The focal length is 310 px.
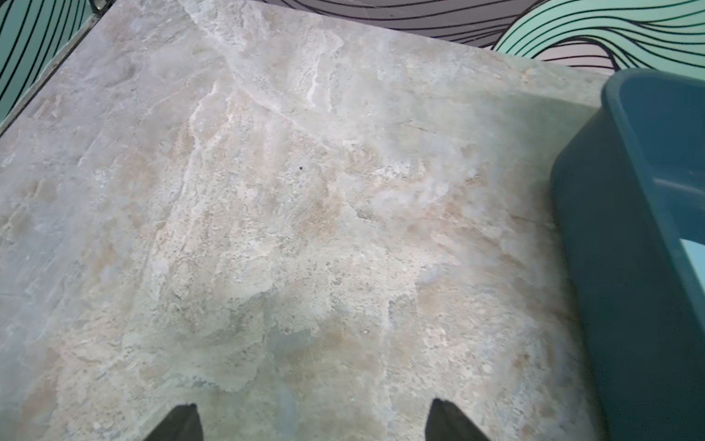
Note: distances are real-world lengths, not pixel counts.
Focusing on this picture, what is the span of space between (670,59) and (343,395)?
1.656 ft

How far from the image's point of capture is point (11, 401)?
11.6 cm

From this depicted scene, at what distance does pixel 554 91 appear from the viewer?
1.128 feet

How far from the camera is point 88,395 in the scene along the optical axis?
0.125 metres

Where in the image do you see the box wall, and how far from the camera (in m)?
(622, 294), 0.177 m

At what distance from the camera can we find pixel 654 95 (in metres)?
0.245

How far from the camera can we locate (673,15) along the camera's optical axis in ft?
1.239

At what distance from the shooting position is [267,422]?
5.43 inches

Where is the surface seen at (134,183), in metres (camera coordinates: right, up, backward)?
(-0.142, 0.022, -0.186)

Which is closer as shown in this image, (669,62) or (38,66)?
(38,66)

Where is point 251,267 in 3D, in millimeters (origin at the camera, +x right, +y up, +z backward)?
(-60, -26, -175)

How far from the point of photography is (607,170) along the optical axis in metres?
0.204

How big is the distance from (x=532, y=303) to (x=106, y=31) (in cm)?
38.9

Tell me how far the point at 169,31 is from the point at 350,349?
300 millimetres

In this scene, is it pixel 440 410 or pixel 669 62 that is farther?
pixel 669 62

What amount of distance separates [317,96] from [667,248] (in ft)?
0.745

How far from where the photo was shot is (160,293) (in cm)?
15.5

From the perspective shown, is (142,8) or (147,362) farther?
(142,8)
